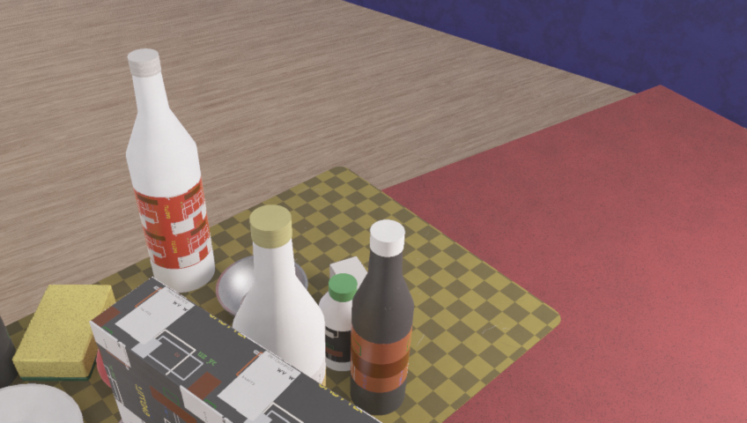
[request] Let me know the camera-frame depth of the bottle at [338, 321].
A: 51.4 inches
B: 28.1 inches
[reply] B
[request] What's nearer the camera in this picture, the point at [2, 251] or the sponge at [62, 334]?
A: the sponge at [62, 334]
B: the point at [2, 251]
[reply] A
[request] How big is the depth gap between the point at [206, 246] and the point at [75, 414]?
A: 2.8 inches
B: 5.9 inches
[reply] B
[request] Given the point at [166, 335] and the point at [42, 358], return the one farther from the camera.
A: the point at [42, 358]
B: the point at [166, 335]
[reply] A
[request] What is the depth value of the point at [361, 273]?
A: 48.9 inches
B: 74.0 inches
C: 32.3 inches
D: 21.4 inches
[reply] C
